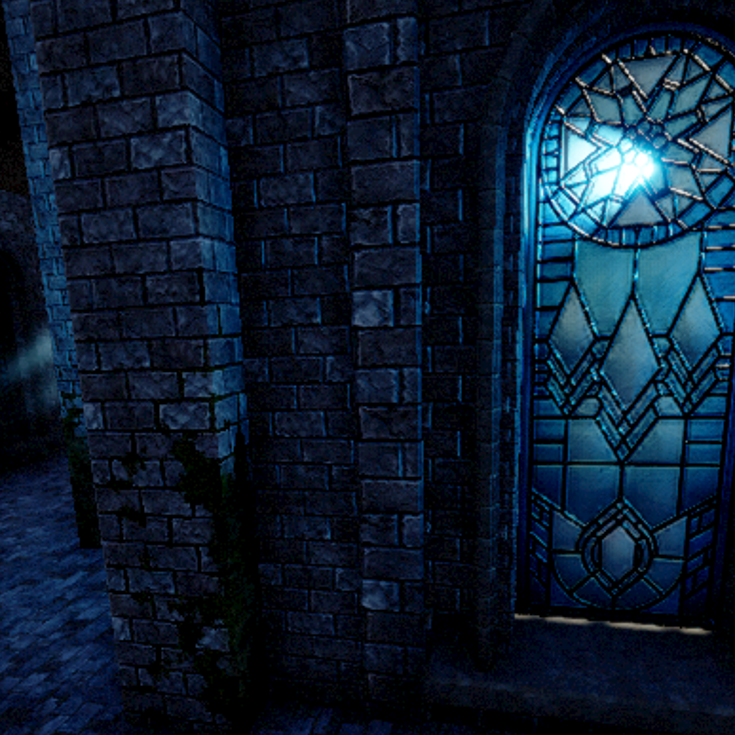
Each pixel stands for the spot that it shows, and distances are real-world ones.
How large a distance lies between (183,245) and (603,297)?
263cm

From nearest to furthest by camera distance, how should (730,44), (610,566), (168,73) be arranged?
(168,73), (730,44), (610,566)

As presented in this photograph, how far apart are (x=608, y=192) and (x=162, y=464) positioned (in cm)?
327

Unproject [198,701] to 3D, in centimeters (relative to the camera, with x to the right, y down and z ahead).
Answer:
(-120, 238, 393)

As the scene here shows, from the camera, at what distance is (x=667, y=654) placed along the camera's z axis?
3.86m

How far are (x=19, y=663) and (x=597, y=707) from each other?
4.75m

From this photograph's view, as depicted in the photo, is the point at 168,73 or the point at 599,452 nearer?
the point at 168,73

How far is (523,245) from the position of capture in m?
4.08

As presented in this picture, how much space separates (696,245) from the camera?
13.0 ft

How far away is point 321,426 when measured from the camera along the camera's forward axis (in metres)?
4.12

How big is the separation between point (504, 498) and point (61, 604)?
5105 millimetres

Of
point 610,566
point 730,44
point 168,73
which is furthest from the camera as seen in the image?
point 610,566

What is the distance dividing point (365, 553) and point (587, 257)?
2.39 metres

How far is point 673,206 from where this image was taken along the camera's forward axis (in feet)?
13.1

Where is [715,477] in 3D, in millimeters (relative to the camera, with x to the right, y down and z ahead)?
(2228, 744, 4030)

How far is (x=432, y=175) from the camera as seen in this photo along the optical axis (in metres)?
3.86

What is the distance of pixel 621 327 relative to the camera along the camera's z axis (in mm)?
4083

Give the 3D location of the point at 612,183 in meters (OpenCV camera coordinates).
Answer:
(1.47, -1.07, 4.04)

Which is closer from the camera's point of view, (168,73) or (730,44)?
(168,73)

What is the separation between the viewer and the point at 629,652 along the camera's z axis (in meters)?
3.89

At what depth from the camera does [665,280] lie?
13.2ft

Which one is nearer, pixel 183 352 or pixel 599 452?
pixel 183 352

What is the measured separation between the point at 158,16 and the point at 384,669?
4.29 m
